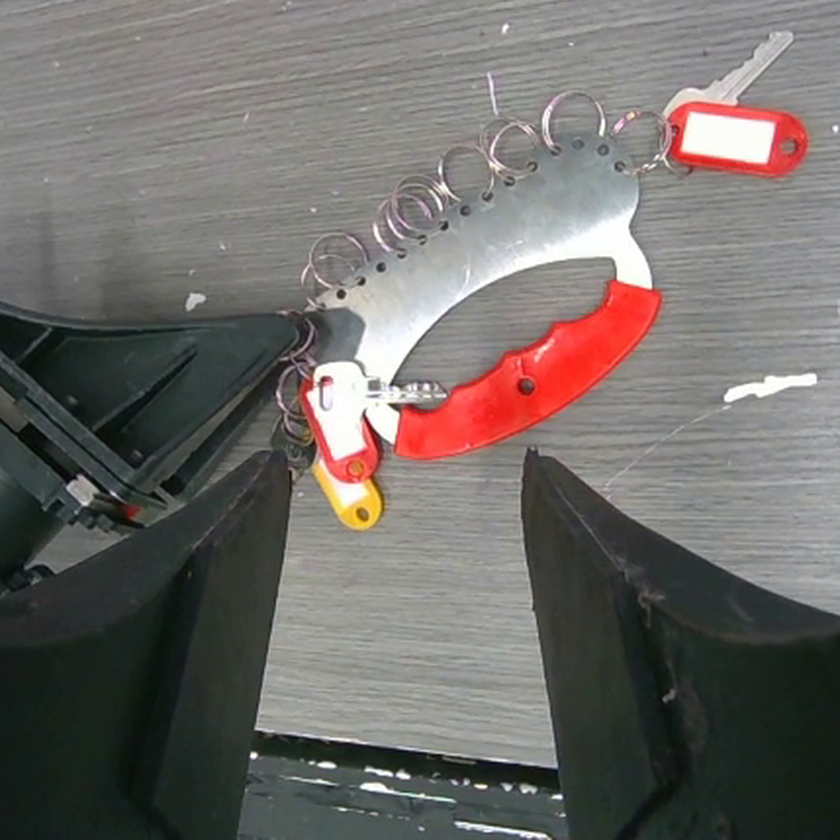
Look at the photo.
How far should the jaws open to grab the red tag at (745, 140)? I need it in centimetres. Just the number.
2.2
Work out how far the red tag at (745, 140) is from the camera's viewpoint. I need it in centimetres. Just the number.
26.8
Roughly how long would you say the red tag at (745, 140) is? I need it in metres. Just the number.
0.045
